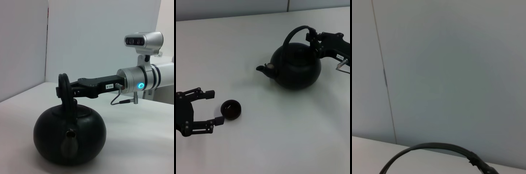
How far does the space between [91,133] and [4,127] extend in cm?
24.0

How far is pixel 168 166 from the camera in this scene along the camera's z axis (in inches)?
16.60

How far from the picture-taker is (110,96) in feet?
2.593

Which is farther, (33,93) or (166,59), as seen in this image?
(166,59)

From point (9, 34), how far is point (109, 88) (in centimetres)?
36.2

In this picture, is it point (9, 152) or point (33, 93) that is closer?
point (9, 152)

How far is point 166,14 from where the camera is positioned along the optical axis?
236.1cm

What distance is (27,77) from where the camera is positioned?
770 millimetres

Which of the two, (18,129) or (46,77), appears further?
(46,77)

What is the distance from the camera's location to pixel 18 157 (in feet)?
1.343

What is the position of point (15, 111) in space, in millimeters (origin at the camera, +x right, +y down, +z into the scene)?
(-191, 65, 598)

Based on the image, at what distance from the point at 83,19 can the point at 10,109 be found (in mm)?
403

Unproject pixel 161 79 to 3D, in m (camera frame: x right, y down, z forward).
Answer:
(0.153, -0.015, 0.454)

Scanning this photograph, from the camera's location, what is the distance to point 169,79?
0.459 meters

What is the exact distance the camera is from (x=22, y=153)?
42.2cm

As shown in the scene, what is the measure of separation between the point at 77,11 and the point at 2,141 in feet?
1.720

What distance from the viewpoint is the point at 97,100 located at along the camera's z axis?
0.744 m

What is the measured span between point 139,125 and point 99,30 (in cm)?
37.5

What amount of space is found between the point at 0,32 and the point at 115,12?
1.237 feet

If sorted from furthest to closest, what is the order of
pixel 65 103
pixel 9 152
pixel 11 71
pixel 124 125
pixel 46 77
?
pixel 46 77
pixel 11 71
pixel 124 125
pixel 9 152
pixel 65 103

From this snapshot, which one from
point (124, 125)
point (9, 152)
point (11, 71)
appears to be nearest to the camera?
point (9, 152)

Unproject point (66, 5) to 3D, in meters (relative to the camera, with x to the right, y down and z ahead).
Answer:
(-0.073, -0.289, 0.795)

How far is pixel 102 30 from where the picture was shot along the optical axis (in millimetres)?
783
